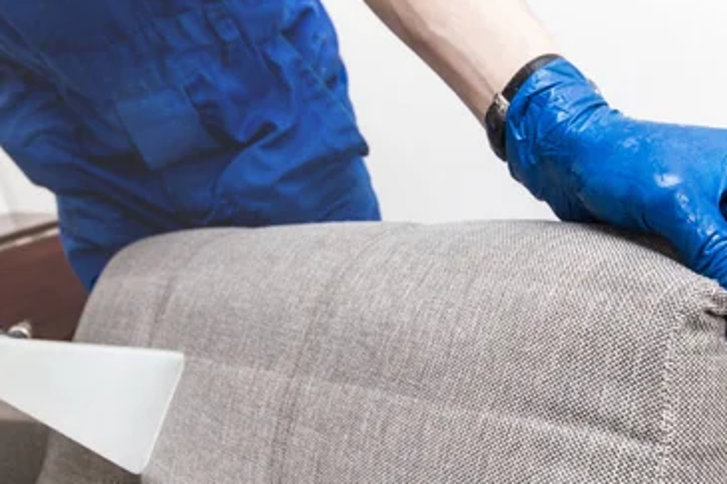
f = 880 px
Operator: In three-dimensional space, how far apart are the blue latex glove at <668, 192> and the black wristband at <506, 100>?
Robot: about 117 millimetres
